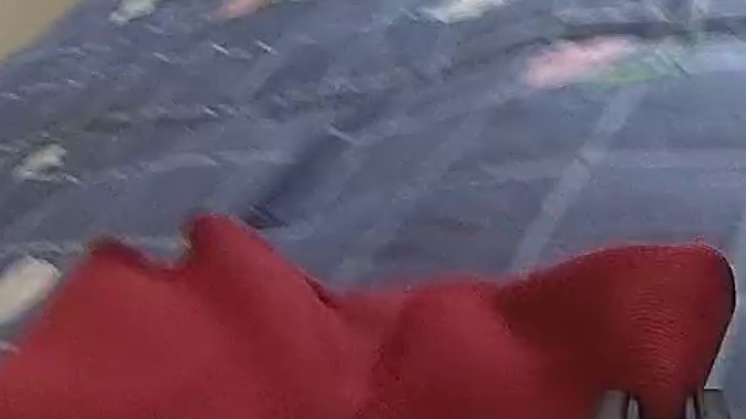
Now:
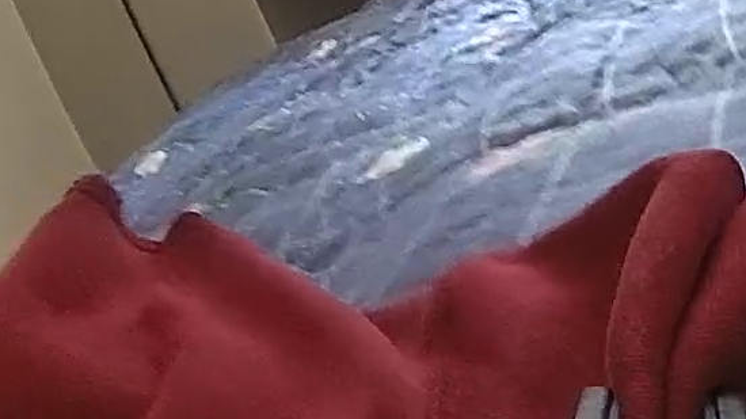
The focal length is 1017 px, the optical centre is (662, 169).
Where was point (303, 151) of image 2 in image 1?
out of view
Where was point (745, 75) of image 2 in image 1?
out of view
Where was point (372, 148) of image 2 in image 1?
out of view
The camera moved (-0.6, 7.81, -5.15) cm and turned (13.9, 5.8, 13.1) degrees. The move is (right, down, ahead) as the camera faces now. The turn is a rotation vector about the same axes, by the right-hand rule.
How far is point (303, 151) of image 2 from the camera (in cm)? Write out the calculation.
Same point in image 1: out of view, so can't triangulate
Estimated depth: about 72.6 cm
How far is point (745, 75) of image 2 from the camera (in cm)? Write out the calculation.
Same point in image 1: out of view, so can't triangulate
Estimated depth: about 44.4 cm
